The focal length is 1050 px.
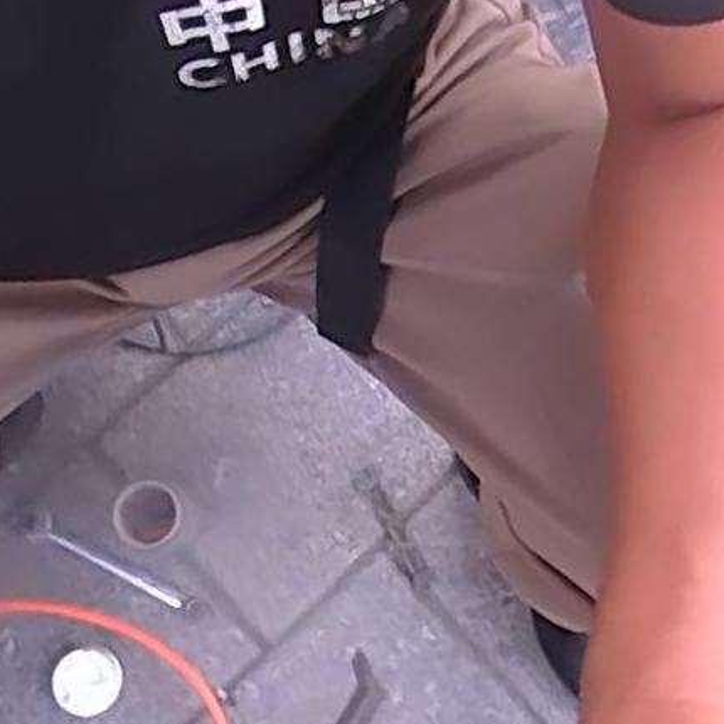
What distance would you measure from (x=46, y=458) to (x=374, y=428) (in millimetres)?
298

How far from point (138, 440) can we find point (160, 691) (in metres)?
0.22

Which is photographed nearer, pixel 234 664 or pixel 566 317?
pixel 566 317

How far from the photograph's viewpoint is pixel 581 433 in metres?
0.46

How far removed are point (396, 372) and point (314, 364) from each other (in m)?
0.43

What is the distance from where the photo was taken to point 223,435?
0.95 m

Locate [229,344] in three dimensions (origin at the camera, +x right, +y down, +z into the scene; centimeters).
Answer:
(-12.3, -1.7, 96.7)

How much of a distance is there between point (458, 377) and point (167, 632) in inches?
20.50

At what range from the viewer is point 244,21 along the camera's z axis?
296 mm

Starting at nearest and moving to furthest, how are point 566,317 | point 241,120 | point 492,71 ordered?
point 241,120 < point 566,317 < point 492,71

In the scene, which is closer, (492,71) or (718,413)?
(718,413)

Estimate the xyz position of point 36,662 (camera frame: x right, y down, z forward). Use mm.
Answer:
(-282, 259, 911)

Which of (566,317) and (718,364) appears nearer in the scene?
(718,364)

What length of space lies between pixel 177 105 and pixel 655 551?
20.2 centimetres

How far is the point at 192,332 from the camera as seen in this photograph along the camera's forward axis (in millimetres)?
966

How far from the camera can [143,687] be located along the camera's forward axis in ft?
3.02

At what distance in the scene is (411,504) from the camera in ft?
3.11

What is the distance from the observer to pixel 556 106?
1.610ft

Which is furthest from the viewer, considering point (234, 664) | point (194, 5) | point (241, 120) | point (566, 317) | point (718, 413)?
point (234, 664)

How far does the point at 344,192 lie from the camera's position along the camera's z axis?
1.620 feet

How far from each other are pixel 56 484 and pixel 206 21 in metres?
0.72

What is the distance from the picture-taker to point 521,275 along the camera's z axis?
475mm

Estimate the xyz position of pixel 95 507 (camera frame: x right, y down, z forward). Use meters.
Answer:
(-0.239, 0.130, 0.939)
